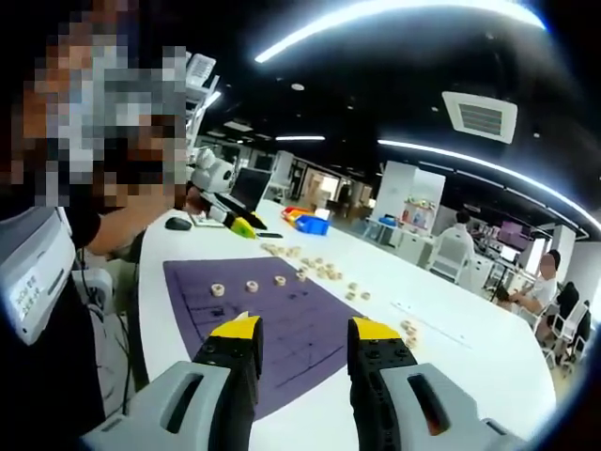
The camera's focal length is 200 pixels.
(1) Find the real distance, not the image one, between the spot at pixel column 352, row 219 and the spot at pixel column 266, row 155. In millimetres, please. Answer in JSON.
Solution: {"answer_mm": 2972}
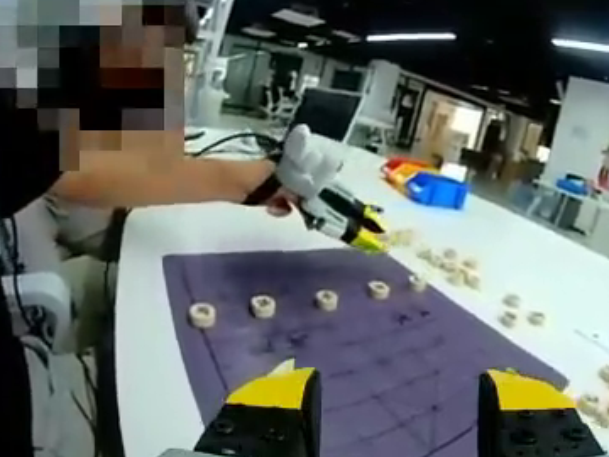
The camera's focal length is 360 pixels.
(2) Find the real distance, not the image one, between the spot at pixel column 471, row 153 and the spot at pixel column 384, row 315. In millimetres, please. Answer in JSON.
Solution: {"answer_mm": 5182}
